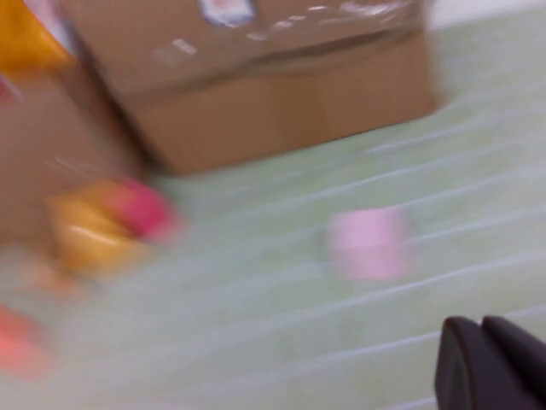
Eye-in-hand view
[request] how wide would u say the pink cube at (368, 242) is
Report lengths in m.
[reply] 0.055 m
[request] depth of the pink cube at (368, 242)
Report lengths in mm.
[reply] 334 mm
